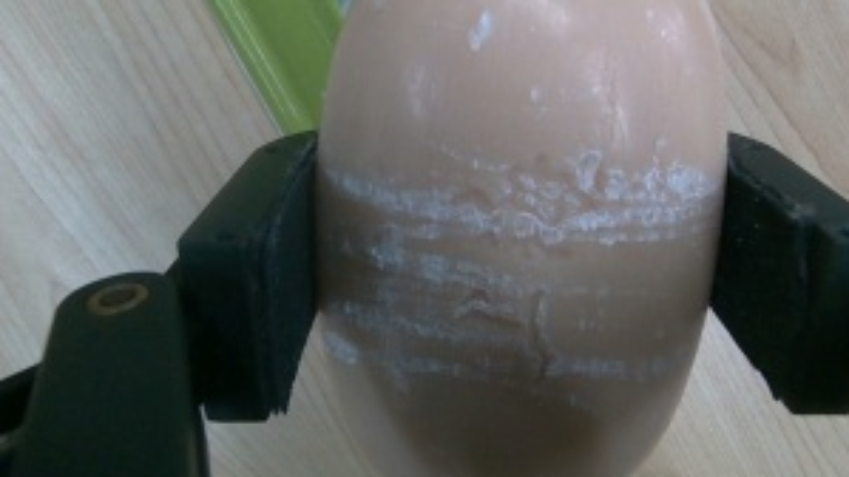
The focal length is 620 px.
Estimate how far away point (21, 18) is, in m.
0.169
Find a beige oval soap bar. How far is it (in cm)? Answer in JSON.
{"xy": [521, 132], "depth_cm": 7.5}
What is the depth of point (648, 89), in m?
0.077
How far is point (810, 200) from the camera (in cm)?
7.8
